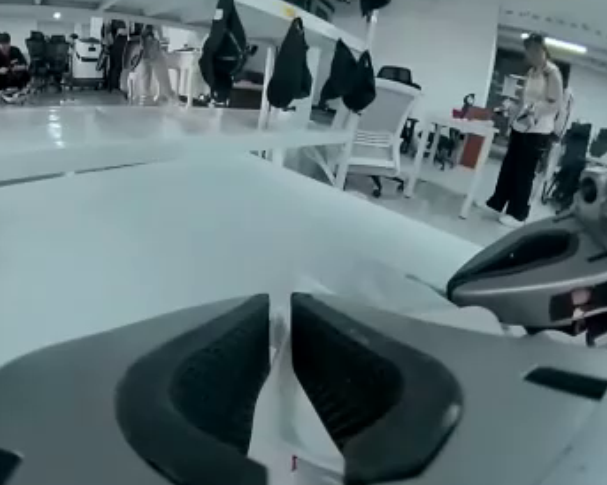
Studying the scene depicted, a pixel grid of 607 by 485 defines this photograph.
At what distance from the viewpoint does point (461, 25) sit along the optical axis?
3.013 meters

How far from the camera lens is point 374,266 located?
0.845ft

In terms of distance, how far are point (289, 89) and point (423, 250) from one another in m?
0.592

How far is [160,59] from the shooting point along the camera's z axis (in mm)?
2732

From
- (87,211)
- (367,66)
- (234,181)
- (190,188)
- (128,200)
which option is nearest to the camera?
(87,211)

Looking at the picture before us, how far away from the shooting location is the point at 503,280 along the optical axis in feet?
0.502

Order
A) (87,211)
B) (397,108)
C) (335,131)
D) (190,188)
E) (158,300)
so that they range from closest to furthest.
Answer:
(158,300) < (87,211) < (190,188) < (335,131) < (397,108)

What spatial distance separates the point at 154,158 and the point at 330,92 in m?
0.658

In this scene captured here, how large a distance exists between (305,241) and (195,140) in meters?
0.473

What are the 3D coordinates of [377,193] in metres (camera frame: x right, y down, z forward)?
(0.631, -0.392, 2.208)

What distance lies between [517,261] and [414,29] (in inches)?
188.83

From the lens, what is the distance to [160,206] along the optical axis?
0.275 m

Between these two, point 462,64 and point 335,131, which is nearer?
point 335,131

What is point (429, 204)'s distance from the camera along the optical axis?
91.29 inches

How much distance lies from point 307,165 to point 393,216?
4.825ft

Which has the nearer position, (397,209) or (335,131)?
(335,131)

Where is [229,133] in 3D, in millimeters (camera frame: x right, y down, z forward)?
(-215, -309, 705)

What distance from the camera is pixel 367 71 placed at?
1.001 m

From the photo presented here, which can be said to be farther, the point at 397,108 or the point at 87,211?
the point at 397,108

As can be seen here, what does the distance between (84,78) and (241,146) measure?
558.4 cm

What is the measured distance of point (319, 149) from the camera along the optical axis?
1.422 meters

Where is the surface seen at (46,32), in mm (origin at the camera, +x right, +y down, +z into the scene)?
(-4568, -3377, 2465)

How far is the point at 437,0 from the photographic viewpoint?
2886 millimetres
